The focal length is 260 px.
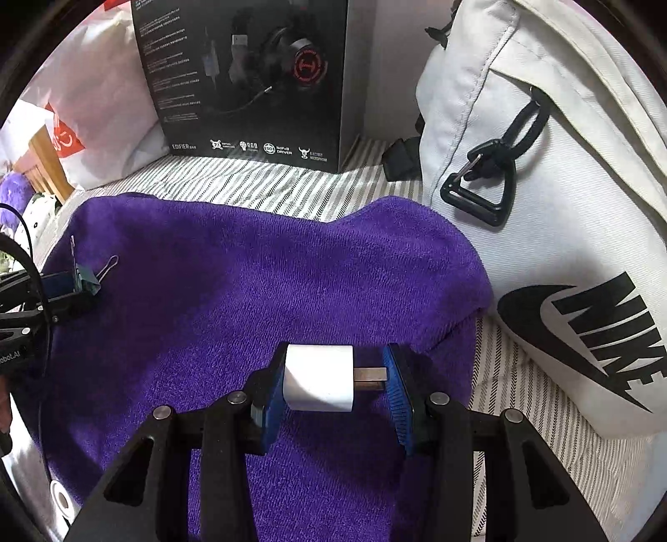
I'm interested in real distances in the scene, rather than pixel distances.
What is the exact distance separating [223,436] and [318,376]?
0.046 m

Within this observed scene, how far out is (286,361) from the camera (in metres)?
0.099

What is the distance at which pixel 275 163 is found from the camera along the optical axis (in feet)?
0.714

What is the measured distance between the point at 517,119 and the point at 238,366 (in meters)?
0.175

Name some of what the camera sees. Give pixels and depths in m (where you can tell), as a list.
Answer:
- white Nike bag (562, 208)
- white plug adapter (318, 377): 0.095 m
- clip (87, 281)

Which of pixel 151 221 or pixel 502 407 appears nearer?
pixel 502 407

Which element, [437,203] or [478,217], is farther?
[437,203]

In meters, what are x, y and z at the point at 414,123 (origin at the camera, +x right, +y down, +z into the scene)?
(0.080, -0.169, 0.224)

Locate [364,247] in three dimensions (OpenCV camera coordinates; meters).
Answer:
(0.013, -0.018, 0.127)

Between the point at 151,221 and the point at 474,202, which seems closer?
the point at 474,202

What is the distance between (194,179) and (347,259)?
0.189 m

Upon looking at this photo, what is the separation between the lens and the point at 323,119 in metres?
0.167

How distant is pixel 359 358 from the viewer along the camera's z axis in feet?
0.417

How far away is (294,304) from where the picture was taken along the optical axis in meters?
0.141

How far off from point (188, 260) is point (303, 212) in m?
0.093

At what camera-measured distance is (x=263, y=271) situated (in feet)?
0.481

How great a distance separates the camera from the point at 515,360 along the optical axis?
0.437 ft

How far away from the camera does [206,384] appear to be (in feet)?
0.383
